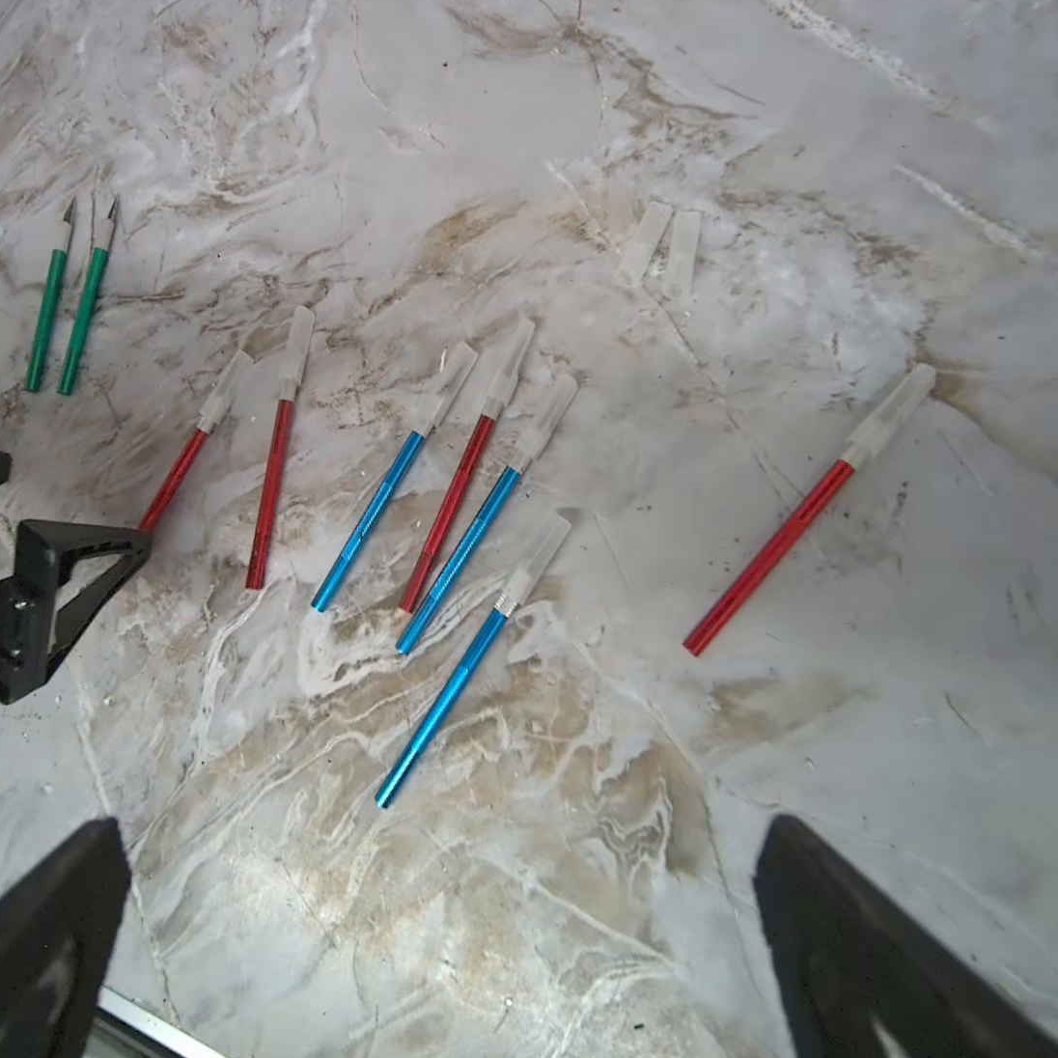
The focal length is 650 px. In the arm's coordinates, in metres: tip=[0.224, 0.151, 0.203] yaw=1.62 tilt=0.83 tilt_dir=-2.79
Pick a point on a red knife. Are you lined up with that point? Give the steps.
Red knife: pixel (178, 477)
Going straight down, the gripper lands at: (589, 768)
Error right in the image ≈ -0.214 m
Error up in the image ≈ 0.134 m
Image right, in the arm's axes = (cos(yaw), sin(yaw)) = (cos(1.62), sin(1.62)) = (-0.049, 0.999)
Image up, in the arm's axes = (-sin(yaw), cos(yaw)) = (-0.999, -0.049)
Move = error right × image right + error up × image up = -0.214 × (-0.049, 0.999) + 0.134 × (-0.999, -0.049) = (-0.123, -0.220) m
Goal = tip + move = (0.224, 0.151) + (-0.123, -0.220) = (0.101, -0.069) m
Distance to move = √((-0.123)² + (-0.220)²) = 0.252 m
Lined up (within 0.02 m)? 0.252 ≥ 0.02, so no
